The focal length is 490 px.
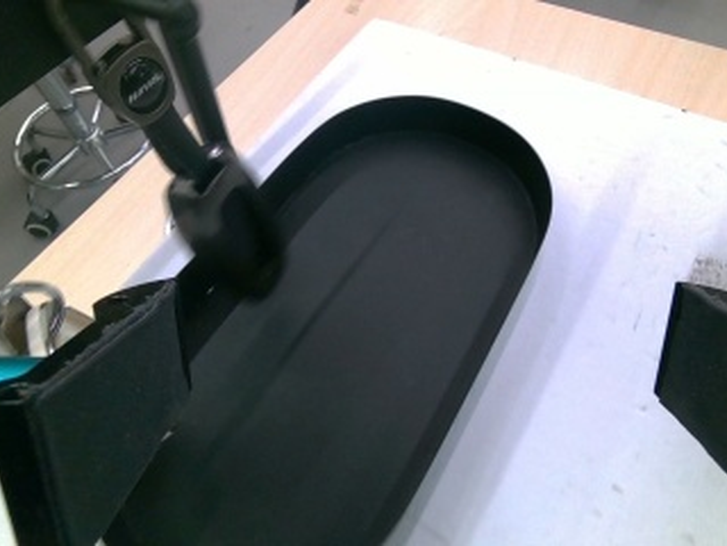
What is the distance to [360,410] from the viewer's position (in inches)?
9.57

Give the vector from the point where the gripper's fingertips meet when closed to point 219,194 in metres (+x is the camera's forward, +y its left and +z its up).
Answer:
(0.090, 0.071, 0.040)

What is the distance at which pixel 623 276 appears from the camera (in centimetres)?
27.7

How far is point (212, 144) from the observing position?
19.8 centimetres

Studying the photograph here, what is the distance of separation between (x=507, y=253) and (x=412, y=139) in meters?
0.11

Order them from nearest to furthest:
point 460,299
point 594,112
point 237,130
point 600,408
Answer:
point 600,408
point 460,299
point 594,112
point 237,130

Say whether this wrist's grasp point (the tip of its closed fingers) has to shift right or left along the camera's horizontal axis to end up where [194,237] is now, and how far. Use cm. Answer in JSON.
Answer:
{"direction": "left", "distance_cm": 8.4}

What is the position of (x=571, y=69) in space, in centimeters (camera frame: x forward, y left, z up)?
(40.0, -17.1, 16.7)

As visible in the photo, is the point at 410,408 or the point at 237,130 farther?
the point at 237,130

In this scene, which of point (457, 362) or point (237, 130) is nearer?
point (457, 362)

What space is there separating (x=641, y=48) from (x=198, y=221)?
40.5 cm

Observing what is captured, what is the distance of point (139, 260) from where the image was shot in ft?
1.06

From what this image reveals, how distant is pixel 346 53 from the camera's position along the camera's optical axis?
1.301 feet

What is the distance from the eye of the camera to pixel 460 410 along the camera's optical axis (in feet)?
0.80

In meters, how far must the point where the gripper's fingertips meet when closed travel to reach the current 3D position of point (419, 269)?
0.17

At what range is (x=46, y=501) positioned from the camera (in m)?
0.06

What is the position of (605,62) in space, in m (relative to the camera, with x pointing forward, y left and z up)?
(0.403, -0.201, 0.174)

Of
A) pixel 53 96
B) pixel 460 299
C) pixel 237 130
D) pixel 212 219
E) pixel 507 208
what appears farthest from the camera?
pixel 53 96

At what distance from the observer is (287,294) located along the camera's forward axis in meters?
0.28

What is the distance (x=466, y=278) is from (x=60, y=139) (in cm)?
119.1

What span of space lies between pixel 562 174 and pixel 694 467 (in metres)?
0.18

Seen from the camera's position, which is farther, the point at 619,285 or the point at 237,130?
the point at 237,130

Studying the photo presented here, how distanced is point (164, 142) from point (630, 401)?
239 mm

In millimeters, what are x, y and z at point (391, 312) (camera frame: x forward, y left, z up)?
(270, -16, -22)

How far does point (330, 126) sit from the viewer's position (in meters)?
0.31

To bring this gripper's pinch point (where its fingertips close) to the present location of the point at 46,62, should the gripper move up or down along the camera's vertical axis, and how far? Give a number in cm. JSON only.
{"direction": "up", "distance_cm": 5.9}

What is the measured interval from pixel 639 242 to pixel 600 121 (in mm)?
103
